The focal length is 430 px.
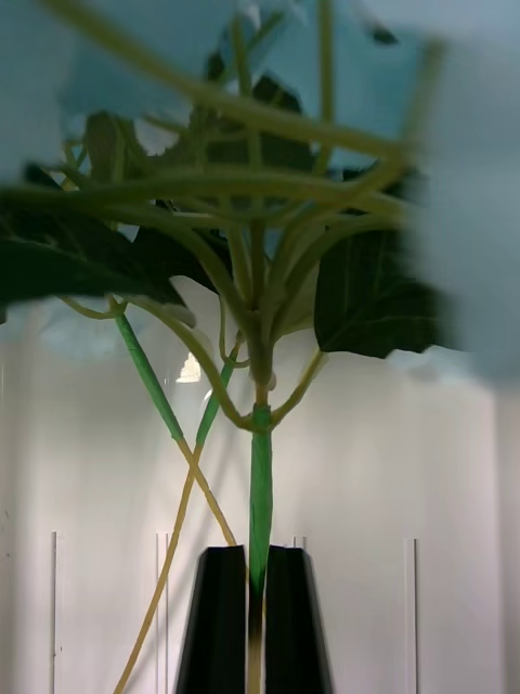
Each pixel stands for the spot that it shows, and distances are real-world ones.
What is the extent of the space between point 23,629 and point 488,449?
0.218 meters

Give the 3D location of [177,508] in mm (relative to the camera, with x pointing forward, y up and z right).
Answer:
(187, -71, -35)

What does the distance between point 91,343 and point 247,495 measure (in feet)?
0.322

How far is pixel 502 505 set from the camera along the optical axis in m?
0.177

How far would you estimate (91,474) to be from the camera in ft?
0.625

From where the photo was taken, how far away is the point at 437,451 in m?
0.180

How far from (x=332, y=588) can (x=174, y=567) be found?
2.69 inches

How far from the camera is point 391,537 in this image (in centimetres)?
17.9

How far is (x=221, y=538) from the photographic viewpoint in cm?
18.4

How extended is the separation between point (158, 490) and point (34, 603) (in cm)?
7.6

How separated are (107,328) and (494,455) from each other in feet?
0.585

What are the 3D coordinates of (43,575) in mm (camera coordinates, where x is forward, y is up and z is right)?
(189, -103, -96)

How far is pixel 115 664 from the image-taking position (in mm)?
183

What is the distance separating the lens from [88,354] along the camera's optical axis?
0.637ft

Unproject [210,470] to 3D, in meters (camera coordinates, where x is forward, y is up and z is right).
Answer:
(0.187, -0.054, -0.021)

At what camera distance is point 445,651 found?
6.89 inches

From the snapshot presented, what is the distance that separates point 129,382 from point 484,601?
0.585ft

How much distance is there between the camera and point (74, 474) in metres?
0.191
